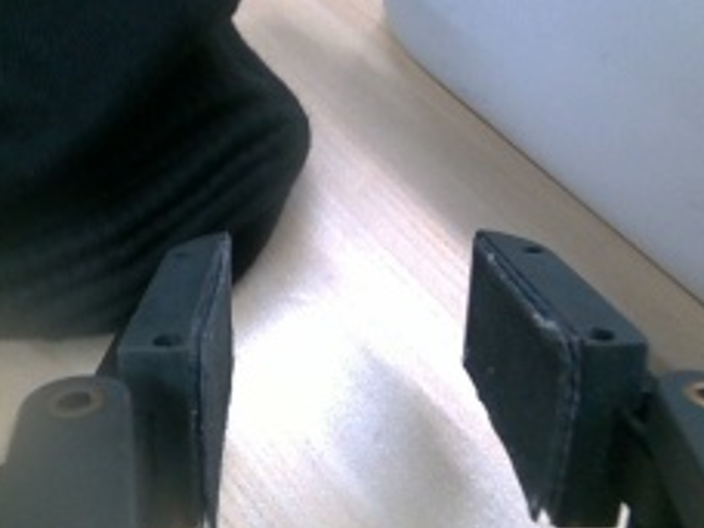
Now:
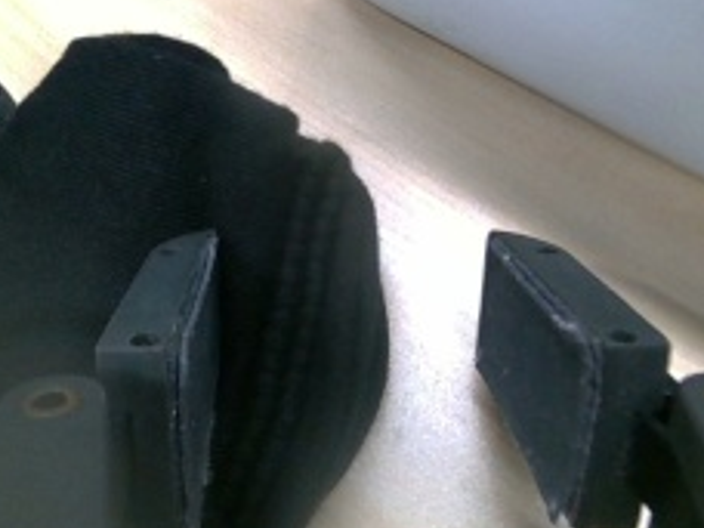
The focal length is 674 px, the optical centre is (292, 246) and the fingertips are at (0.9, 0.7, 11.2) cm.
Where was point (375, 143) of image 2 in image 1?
[395, 182]
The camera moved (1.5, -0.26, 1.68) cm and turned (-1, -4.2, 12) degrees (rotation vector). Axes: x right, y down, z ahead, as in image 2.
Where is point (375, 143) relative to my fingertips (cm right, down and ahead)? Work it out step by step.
Match in image 1: (395, 182)
Lens distortion: small
Corrected for the turn = (395, 182) rotated by (1, 4.2, -12) degrees = (429, 144)
Disparity in x = 429 - 375 = 54 px
Pixels from centre = 429 - 292 = 137 px
Depth = (focal length × move right - pixels from centre × move ahead) / disparity = (674 × 1.5 - 137 × 1.68) / 54 = (1011 - 230.16) / 54 = 780.84 / 54 = 14.5 cm
Right of the camera = (x - centre x) × depth / focal length = (375 - 292) × 14.5 / 674 = 1.8 cm
Down from the camera = (y - centre y) × depth / focal length = (143 - 246) × 14.5 / 674 = -2.2 cm
From the fingertips = (right, down, depth) - fingertips = (1.8, -2.2, 14.5) - (0.9, 0.7, 11.2) = (0.9, -2.9, 3.3) cm
Is that point where the fingertips would close? no
